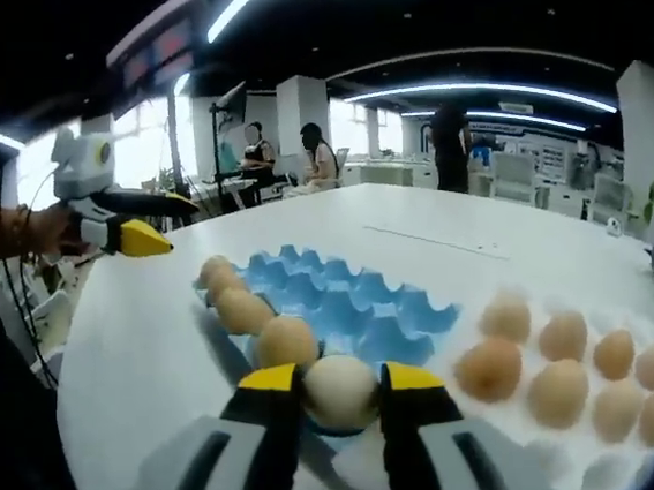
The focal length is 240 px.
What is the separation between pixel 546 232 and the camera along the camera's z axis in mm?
401

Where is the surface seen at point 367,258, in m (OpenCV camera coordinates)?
(0.057, 0.020, 0.342)

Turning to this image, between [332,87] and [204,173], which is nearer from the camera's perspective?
[204,173]

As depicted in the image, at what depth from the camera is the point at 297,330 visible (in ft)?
0.432

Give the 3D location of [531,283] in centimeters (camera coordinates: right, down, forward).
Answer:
(26.1, 4.7, 22.6)

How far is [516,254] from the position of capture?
1.015 feet

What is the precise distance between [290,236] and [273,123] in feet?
16.222

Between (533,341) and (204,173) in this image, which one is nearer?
(533,341)

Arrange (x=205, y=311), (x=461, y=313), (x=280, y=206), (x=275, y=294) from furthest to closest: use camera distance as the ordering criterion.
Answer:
(x=280, y=206)
(x=205, y=311)
(x=275, y=294)
(x=461, y=313)

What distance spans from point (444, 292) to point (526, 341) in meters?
0.131

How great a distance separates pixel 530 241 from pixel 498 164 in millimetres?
2021

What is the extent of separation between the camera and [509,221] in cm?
48.3

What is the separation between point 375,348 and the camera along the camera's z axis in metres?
0.152

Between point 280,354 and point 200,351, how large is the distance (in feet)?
0.361

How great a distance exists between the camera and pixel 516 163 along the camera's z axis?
5.387 ft

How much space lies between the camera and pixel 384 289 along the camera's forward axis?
0.216 m

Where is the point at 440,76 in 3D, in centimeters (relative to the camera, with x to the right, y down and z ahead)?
(207.4, -323.6, 340.4)

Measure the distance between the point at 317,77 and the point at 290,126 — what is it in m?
1.160

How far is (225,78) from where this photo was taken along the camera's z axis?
3.356 meters

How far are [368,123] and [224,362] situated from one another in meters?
6.365

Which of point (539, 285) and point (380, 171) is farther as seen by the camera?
point (380, 171)

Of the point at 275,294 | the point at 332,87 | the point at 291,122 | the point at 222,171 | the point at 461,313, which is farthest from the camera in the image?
the point at 332,87

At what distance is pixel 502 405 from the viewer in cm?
7.9
